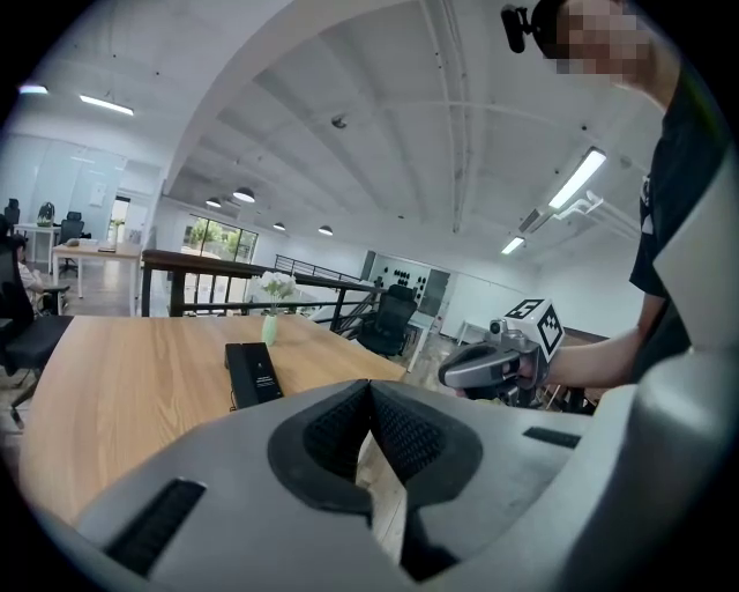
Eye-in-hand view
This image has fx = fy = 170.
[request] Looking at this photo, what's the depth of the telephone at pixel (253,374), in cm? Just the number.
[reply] 38
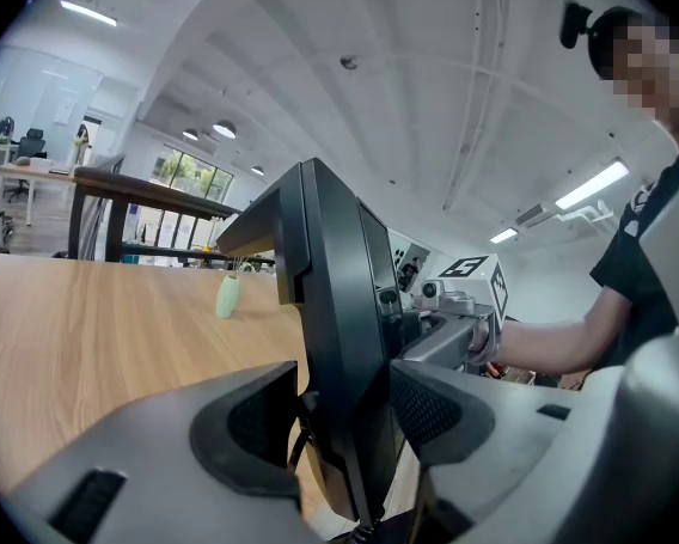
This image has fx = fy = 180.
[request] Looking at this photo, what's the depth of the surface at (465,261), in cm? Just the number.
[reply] 20
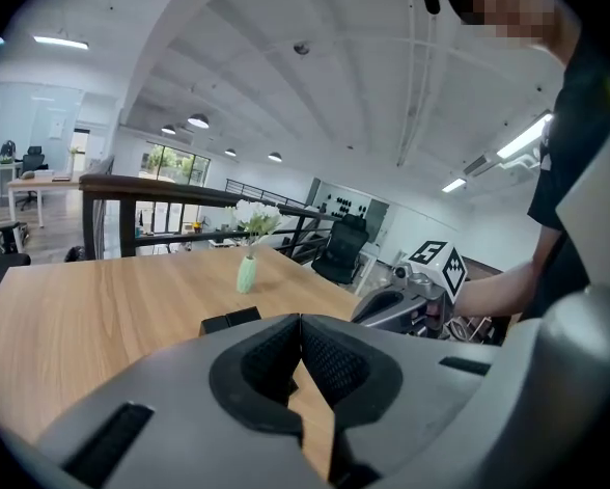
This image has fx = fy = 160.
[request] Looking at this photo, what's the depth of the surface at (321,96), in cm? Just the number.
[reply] 266
